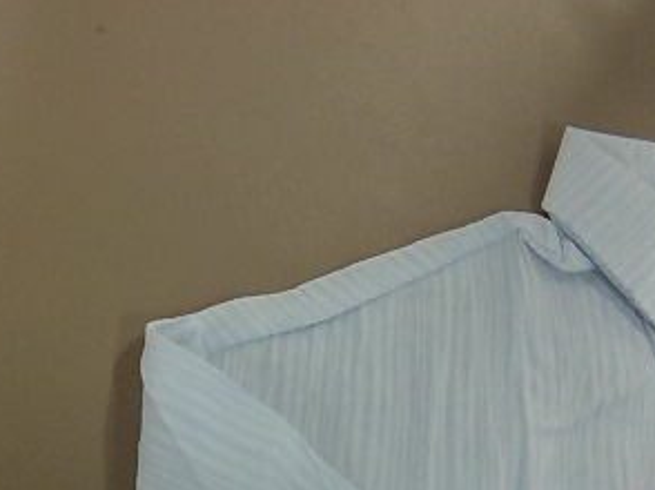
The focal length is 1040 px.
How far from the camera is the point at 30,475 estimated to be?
316 millimetres

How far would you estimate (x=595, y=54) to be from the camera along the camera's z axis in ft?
1.54

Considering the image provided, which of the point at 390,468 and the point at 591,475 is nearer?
the point at 390,468

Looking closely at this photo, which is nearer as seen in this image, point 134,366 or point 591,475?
point 134,366

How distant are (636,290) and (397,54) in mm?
131

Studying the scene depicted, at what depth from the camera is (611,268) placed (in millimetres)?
423

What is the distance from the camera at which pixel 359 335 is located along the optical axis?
37.7cm

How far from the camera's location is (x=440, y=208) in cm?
41.1

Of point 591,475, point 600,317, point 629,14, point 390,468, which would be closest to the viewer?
point 390,468

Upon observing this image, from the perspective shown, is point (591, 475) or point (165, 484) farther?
point (591, 475)

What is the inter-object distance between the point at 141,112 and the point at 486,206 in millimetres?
139

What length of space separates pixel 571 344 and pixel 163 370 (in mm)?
159

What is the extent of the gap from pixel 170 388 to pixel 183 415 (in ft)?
0.03

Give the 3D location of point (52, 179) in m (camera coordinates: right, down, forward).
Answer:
(-0.096, -0.024, 0.359)

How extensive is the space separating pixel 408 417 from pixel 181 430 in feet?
0.27

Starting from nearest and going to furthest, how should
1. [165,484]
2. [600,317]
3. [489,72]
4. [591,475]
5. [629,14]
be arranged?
[165,484] → [591,475] → [600,317] → [489,72] → [629,14]

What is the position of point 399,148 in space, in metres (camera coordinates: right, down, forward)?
(0.027, -0.037, 0.415)

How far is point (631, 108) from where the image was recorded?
1.522ft

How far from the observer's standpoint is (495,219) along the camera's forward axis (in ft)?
1.36

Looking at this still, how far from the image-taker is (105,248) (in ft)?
1.17

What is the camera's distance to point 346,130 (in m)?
0.41

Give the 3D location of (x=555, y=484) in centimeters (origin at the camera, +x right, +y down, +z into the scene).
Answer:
(8.2, 8.7, 38.2)

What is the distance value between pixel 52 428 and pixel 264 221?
110 millimetres
